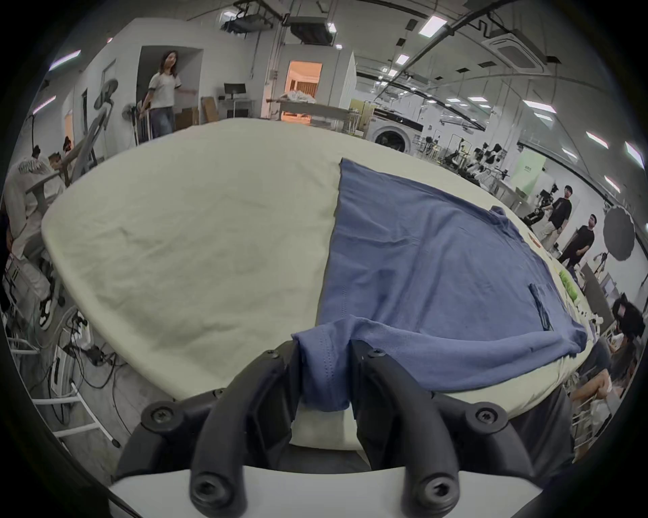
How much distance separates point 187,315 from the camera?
11.0 cm

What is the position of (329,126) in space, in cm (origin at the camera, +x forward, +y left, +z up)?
(557.5, -18.3, 456.8)

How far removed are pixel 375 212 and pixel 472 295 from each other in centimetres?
17.4

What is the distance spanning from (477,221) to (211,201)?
0.561 metres

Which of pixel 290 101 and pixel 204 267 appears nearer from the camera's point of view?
pixel 204 267

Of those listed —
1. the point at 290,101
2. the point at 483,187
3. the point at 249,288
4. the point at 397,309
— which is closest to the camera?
the point at 249,288

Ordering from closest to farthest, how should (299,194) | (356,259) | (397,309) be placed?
1. (397,309)
2. (356,259)
3. (299,194)

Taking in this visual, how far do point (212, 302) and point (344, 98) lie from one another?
769.9cm

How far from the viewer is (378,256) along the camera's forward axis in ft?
0.655

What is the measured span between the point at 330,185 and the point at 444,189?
0.458 meters

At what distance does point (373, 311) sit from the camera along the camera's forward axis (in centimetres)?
15.4

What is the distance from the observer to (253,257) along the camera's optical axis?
0.518ft

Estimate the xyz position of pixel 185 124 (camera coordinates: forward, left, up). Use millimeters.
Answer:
(3256, 3624, 3503)

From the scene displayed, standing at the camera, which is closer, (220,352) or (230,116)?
(220,352)

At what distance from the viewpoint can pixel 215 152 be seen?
35.1cm

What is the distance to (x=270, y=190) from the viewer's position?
25.0 cm

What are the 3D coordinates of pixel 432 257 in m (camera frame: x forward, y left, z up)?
(0.221, -0.138, 0.002)

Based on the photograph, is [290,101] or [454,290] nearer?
[454,290]

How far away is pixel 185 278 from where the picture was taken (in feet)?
0.414

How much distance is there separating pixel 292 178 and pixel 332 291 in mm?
220

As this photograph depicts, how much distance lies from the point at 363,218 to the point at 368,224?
0.013m

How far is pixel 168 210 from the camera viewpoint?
0.175 m

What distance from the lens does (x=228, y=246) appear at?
159 millimetres
